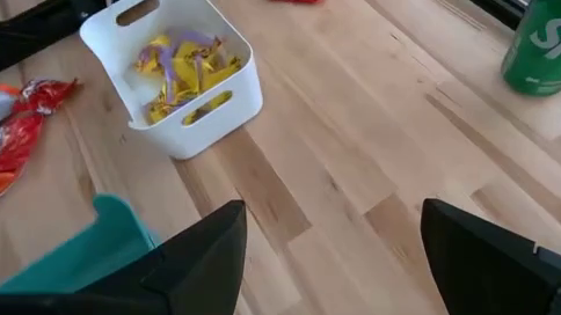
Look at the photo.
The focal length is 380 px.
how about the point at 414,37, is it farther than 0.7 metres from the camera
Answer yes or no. No
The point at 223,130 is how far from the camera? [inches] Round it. 16 inches
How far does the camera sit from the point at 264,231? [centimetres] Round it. 37 centimetres
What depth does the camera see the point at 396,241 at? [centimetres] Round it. 34 centimetres
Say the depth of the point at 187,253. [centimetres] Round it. 7 centimetres
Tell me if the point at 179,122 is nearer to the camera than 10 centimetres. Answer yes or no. No
